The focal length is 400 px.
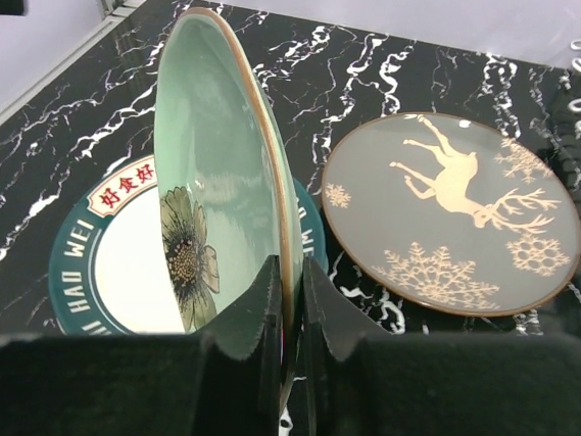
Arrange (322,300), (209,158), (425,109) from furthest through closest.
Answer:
(425,109)
(209,158)
(322,300)

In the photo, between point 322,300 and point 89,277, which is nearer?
point 322,300

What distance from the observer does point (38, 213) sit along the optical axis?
1.162 feet

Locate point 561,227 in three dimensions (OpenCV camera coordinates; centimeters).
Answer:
(22.2, 0.8, 32.1)

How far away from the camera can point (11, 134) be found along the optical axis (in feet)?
1.36

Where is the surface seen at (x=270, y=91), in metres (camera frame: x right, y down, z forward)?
(-0.024, -0.148, 0.465)

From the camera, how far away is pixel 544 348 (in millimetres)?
33

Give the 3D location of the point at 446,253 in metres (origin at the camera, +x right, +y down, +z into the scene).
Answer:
(0.124, 0.028, 0.315)

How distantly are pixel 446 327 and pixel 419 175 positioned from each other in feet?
0.46

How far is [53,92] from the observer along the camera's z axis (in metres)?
0.46

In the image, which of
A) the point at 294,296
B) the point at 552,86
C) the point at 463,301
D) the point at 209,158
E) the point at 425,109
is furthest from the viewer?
the point at 552,86

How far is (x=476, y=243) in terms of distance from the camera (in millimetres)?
321

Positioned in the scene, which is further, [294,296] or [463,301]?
[463,301]

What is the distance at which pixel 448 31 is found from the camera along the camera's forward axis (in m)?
0.52

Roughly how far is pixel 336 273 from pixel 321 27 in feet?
1.27

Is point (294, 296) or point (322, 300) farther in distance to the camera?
point (294, 296)

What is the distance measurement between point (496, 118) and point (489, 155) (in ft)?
0.31

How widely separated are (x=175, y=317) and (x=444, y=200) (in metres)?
0.24

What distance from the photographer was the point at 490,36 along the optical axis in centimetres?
50.8

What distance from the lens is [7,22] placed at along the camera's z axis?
1.604 ft

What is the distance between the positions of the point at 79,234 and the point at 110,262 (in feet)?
0.11

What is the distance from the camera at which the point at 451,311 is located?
0.884 ft
